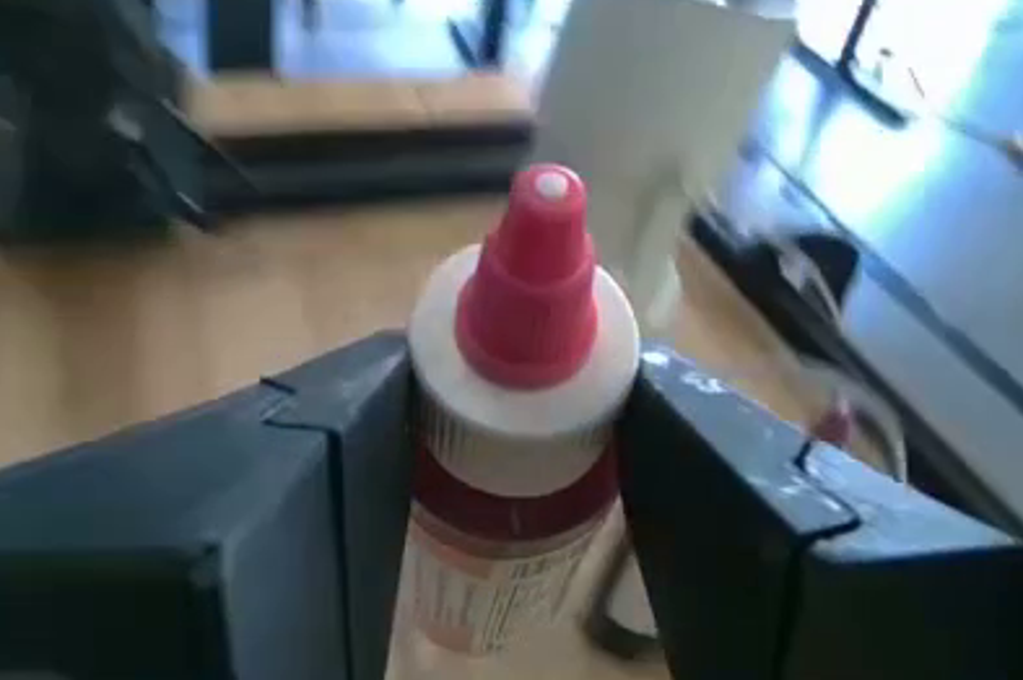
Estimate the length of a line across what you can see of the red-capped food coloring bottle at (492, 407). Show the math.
Real span ≈ 2.2 cm
Edge pixels: (418, 407), (618, 409)
Apparent span = √((618 - 418)² + (409 - 407)²) = 200 px
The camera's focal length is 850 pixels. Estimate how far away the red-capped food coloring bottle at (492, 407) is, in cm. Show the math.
Distance from the camera = focal length · real span / apparent span = 850 · 2.2 / 200 = 9.4 cm
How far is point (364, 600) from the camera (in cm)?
7.2
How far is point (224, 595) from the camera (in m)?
0.039
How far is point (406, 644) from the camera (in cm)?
30.2
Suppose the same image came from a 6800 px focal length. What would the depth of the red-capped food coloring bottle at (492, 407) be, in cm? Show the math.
Distance from the camera = focal length · real span / apparent span = 6800 · 2.2 / 200 = 74.8 cm
